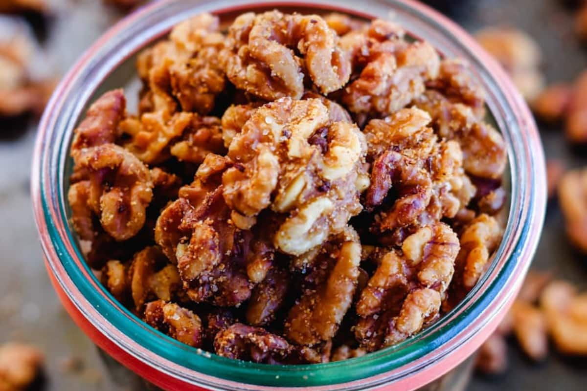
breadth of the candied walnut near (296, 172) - 3 centimetres
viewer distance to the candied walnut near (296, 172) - 19 centimetres
